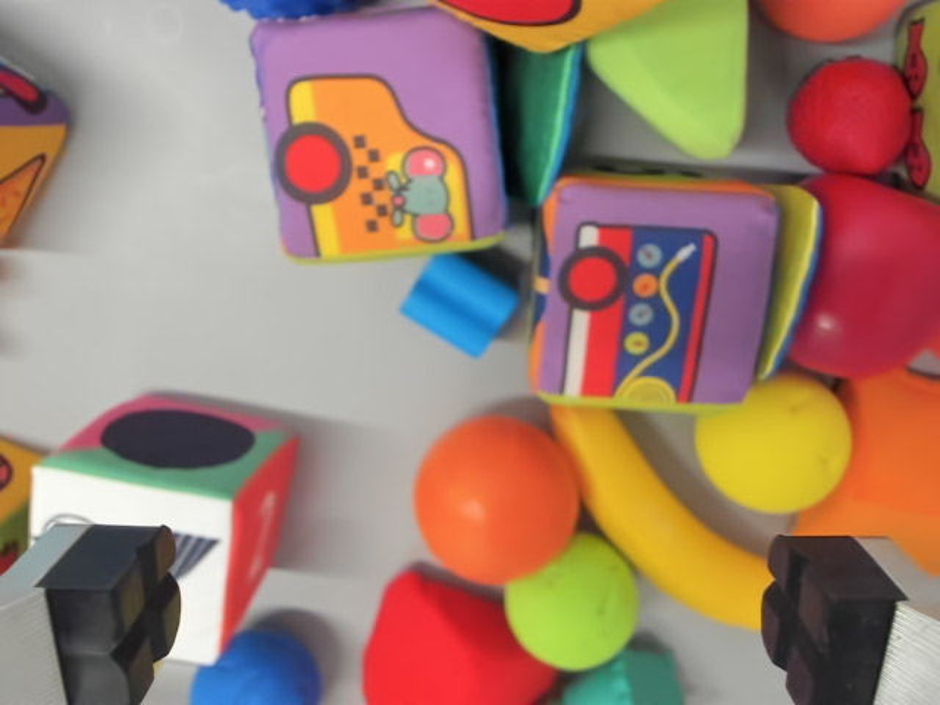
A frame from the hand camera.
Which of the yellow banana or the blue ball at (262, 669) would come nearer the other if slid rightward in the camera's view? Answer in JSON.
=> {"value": "the blue ball"}
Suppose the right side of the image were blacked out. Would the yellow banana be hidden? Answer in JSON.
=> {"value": "yes"}
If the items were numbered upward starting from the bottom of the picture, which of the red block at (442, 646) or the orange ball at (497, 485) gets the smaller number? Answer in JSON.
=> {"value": "the red block"}
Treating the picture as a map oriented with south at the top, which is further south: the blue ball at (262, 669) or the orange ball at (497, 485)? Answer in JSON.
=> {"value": "the orange ball"}
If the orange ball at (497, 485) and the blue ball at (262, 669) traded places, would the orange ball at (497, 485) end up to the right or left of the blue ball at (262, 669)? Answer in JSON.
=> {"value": "left"}
